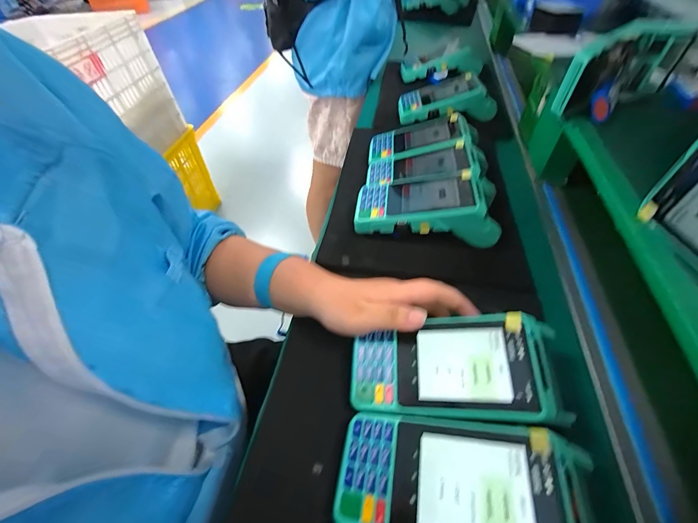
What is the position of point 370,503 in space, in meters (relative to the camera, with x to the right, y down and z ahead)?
(0.014, 0.161, 0.210)

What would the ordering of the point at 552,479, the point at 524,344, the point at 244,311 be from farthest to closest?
1. the point at 244,311
2. the point at 524,344
3. the point at 552,479

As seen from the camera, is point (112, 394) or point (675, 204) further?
point (675, 204)

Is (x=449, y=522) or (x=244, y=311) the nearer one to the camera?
(x=449, y=522)

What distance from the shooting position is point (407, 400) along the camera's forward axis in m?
0.248

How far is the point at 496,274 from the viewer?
1.220ft

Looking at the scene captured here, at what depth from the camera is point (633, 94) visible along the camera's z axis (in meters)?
0.425

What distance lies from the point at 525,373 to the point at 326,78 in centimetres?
73.3

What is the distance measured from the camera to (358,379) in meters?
0.268

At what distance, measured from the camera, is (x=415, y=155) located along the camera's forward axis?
46.5cm

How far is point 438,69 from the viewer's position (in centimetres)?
70.5

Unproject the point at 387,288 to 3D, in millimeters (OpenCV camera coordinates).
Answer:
(33, 23, 270)

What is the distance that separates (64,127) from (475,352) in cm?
31.4

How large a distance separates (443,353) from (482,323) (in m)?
0.041

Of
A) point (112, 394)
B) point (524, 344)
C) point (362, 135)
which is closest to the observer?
point (112, 394)

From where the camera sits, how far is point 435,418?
0.765 feet

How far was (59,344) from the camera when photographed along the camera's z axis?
0.138 metres

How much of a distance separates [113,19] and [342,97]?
0.915 meters

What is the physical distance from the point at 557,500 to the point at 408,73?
2.525 ft

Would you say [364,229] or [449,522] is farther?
[364,229]

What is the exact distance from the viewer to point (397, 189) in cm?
40.8

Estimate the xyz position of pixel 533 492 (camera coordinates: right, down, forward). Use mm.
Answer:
(110, 138, 188)

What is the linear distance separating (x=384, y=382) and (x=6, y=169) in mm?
270
